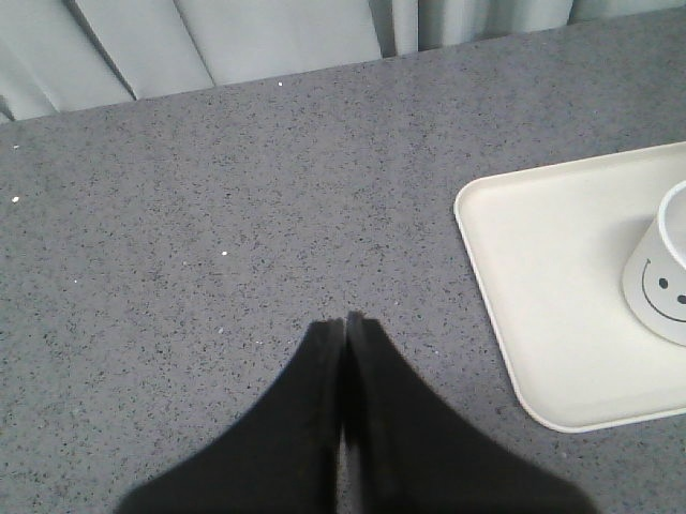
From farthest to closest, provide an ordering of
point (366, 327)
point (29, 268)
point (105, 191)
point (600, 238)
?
1. point (105, 191)
2. point (29, 268)
3. point (600, 238)
4. point (366, 327)

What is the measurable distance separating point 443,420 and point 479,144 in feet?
1.52

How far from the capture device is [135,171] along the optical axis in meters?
0.53

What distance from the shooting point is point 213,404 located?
0.39 meters

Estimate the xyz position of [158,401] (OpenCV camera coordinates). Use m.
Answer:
(-0.140, 0.127, 0.399)

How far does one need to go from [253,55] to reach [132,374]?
1.162ft

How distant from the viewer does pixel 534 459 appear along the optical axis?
348 mm

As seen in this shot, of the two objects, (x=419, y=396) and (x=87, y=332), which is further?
(x=87, y=332)

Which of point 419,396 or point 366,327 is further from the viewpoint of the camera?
point 366,327

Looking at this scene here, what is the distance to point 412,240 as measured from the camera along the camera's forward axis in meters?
0.46

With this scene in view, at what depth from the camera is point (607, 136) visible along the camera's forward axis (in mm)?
497

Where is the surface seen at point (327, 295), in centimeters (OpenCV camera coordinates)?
(-1.4, 5.1, 43.5)

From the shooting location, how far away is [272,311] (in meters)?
0.43

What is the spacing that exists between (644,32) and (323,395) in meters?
0.64

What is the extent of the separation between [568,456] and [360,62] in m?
0.44

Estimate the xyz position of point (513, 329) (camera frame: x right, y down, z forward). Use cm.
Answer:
(12.9, 7.3, 39.9)

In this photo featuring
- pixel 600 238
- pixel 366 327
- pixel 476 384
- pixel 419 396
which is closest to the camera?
pixel 419 396

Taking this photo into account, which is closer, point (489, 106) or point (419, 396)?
point (419, 396)

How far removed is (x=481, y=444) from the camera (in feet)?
0.22

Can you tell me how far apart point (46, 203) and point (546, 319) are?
471 mm

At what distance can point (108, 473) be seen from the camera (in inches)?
14.68

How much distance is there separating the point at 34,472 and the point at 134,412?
3.02 inches

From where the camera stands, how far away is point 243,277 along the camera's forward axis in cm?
45.2
